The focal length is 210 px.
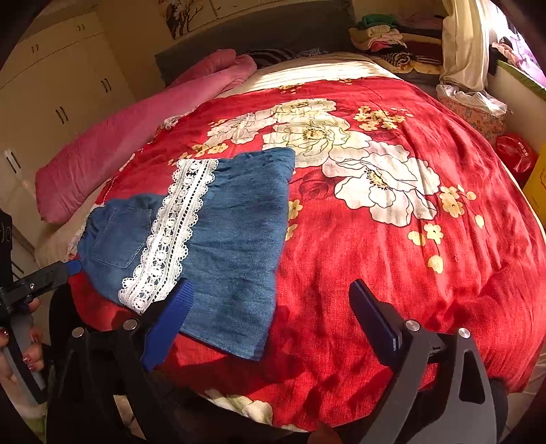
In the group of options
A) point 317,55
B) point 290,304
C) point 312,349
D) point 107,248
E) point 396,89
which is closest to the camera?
point 312,349

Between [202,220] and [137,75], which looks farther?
[137,75]

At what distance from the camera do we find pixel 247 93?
0.632 m

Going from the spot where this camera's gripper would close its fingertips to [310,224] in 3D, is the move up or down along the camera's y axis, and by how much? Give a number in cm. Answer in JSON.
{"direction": "up", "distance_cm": 3.7}

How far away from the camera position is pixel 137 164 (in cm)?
47.1

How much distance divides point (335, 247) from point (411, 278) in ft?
0.240

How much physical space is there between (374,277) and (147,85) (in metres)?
3.127

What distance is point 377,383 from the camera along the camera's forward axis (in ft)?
0.340

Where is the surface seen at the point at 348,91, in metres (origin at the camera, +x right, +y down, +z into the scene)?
(0.203, -0.350, 0.442)

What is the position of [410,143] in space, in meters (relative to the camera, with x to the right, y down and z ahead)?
(0.200, -0.117, 0.237)

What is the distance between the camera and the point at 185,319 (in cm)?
16.1

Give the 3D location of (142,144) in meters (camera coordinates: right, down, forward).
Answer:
(-0.484, -0.302, 0.643)

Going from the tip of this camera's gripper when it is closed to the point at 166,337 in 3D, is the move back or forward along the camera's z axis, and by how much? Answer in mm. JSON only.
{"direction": "back", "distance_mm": 53}

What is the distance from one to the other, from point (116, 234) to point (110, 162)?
0.542m

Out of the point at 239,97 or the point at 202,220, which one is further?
the point at 239,97

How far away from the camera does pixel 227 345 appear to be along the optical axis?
5.40 inches

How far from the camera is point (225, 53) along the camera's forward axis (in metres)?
1.158

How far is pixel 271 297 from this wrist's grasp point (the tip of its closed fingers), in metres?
0.036

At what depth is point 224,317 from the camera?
156 mm

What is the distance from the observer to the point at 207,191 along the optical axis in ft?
0.775

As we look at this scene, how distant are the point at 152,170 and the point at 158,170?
0.089ft

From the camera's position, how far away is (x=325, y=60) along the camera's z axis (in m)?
0.990

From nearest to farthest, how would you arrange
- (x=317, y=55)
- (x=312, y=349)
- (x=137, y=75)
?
(x=312, y=349)
(x=317, y=55)
(x=137, y=75)

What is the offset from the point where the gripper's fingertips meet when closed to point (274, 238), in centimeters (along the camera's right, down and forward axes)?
(0.2, -2.4, 5.2)

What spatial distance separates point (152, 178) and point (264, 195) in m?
0.317

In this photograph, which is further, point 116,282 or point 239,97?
point 239,97

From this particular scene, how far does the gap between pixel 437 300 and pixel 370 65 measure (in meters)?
1.125
